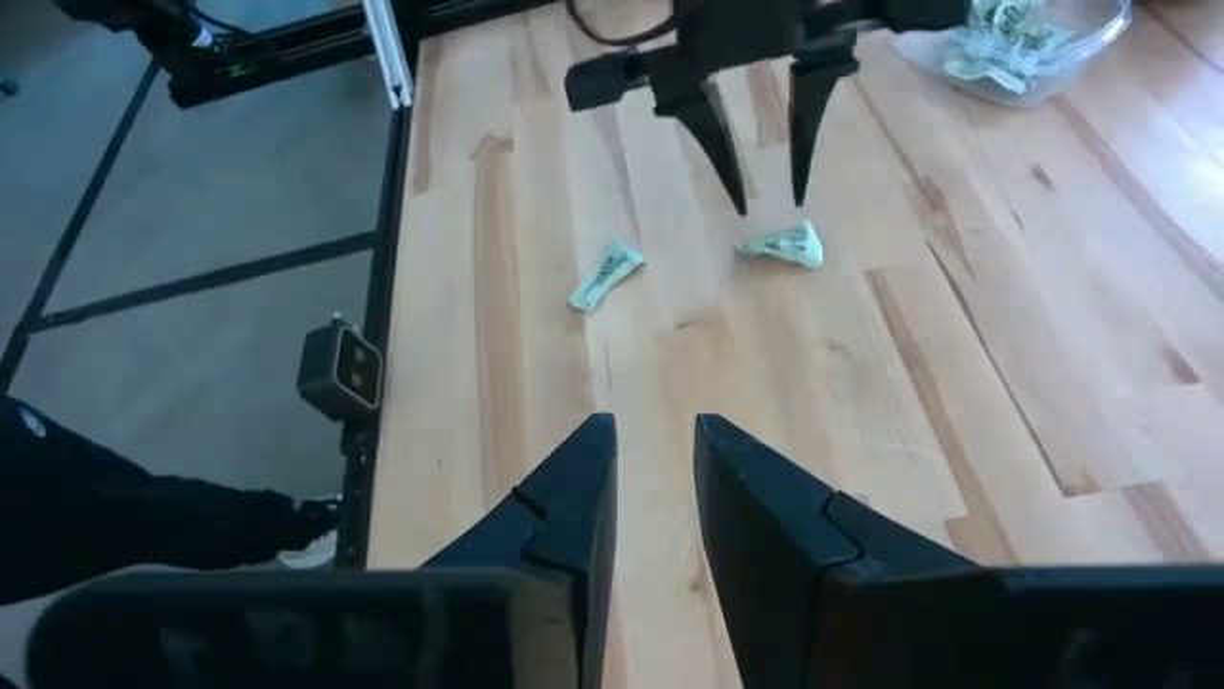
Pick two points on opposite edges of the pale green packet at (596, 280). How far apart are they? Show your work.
Real size ~ 5.8 cm
Edges: (570, 305), (632, 248)
Size in the image = sqrt((632 - 570)**2 + (305 - 248)**2) = 84 px
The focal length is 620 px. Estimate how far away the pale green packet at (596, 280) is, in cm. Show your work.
Distance from the camera = focal length * real size / size in the image = 620 * 5.8 / 84 = 42.8 cm
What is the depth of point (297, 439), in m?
1.449
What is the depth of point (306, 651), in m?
0.034
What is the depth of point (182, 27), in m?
0.631
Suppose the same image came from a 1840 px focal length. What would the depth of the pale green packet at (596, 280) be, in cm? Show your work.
Distance from the camera = focal length * real size / size in the image = 1840 * 5.8 / 84 = 127.0 cm
